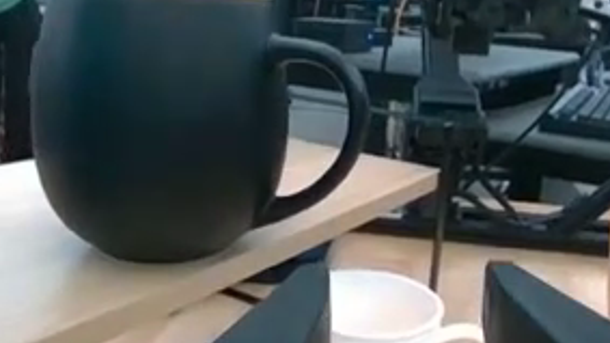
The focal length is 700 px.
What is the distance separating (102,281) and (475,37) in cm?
44.4

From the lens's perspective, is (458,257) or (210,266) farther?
(458,257)

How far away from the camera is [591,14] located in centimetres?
50.0

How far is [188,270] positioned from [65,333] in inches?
2.32

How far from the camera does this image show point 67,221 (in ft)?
0.911

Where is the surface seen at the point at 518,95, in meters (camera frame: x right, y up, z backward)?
(0.405, 0.143, -1.304)

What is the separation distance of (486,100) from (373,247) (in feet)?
1.820

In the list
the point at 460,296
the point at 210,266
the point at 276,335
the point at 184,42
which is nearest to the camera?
the point at 276,335

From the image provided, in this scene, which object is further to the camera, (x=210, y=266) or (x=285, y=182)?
(x=285, y=182)

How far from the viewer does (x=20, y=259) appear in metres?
0.285

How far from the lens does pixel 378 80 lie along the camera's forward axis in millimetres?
1176

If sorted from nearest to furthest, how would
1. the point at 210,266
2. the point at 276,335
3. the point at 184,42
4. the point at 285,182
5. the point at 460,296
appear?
1. the point at 276,335
2. the point at 184,42
3. the point at 210,266
4. the point at 285,182
5. the point at 460,296

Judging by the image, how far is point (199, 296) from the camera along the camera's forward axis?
0.921 ft

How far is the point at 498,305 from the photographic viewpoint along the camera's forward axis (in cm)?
9.5

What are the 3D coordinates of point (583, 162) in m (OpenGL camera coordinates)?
(0.410, 0.013, -1.008)

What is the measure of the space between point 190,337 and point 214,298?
2.69 inches

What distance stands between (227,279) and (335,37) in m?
1.043

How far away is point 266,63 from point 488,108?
1.011 m

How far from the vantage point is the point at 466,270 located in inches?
27.38

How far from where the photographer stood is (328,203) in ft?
1.238

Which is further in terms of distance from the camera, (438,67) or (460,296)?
(438,67)

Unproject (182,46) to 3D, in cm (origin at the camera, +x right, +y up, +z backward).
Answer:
(-4.2, 4.4, -24.7)

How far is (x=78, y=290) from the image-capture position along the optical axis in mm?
261
